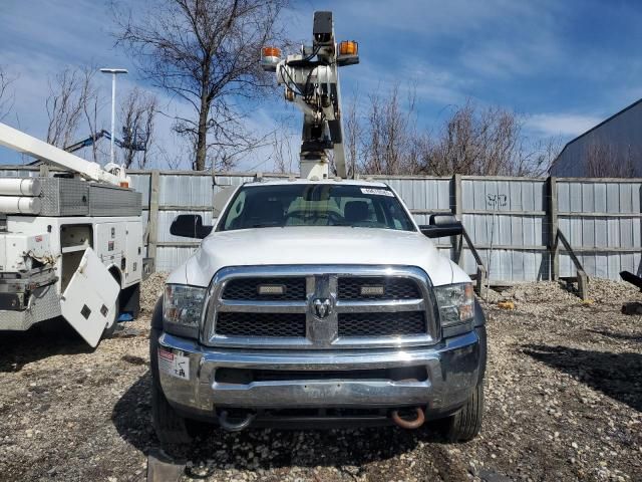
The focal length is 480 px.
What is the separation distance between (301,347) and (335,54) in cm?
424

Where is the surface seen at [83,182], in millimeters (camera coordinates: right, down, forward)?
(-2699, -668, 5484)

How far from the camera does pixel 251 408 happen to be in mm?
2594

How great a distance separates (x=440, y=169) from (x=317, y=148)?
12.0 metres

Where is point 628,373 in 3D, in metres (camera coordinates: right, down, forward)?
(3.15, 1.35, 4.94)

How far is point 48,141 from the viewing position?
16.0 meters

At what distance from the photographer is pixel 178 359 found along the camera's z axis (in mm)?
2662

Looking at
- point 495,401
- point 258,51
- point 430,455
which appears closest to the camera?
point 430,455

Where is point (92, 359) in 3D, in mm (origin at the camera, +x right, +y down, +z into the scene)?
(-2559, 1333, 5406)

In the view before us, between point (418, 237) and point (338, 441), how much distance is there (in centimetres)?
157

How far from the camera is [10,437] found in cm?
348

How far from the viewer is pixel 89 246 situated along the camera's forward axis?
5.65m

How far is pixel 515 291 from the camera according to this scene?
10.4m

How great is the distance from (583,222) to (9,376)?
11229 mm

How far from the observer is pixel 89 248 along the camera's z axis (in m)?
5.48

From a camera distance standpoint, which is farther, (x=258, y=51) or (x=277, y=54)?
(x=258, y=51)

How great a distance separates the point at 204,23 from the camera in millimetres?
13820

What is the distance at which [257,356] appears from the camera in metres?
2.59

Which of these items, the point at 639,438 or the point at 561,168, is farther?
the point at 561,168

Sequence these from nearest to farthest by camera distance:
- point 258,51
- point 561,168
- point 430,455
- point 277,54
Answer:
point 430,455
point 277,54
point 258,51
point 561,168

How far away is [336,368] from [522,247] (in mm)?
9631

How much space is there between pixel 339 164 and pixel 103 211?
3621 mm
